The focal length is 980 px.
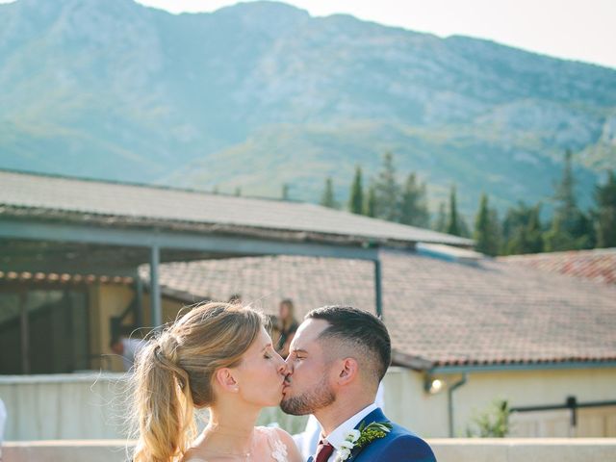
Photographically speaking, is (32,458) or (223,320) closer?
(223,320)

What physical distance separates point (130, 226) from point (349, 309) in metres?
9.09

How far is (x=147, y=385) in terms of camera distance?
3.58 meters

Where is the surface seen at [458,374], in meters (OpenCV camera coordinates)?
(2.56, 2.45, 16.72)

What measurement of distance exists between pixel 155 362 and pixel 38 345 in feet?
51.1

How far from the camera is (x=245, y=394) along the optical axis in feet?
11.7

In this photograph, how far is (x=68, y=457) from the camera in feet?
18.9

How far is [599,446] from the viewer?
519 centimetres

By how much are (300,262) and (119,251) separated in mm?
8696

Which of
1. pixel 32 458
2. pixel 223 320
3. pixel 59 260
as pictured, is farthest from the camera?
pixel 59 260

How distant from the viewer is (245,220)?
45.1 feet

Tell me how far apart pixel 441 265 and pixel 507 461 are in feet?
67.1

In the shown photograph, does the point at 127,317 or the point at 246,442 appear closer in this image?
the point at 246,442

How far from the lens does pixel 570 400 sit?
18.3 m

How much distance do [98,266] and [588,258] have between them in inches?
702

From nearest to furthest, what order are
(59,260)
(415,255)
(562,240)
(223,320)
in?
(223,320) < (59,260) < (415,255) < (562,240)

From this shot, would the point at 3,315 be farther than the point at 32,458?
Yes

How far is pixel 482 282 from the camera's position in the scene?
24078 millimetres

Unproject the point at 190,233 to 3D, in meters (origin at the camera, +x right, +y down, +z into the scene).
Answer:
(-1.54, 0.03, 12.84)

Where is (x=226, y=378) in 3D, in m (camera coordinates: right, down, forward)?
(-0.30, 0.54, 3.57)

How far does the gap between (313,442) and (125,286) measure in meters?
15.5

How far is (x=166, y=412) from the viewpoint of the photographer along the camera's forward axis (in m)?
3.52

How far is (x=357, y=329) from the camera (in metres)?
3.38
